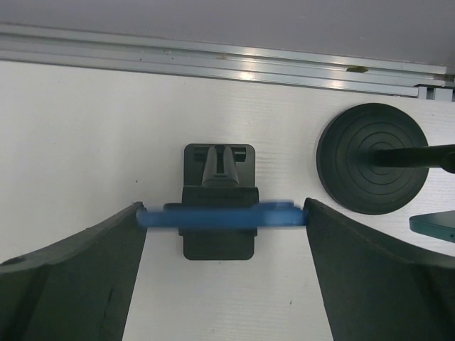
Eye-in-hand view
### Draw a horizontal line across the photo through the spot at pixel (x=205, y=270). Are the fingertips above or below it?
above

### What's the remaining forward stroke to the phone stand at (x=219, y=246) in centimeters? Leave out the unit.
3.8

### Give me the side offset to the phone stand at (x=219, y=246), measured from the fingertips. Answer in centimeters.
left: 0.8

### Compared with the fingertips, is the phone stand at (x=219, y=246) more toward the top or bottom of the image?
bottom

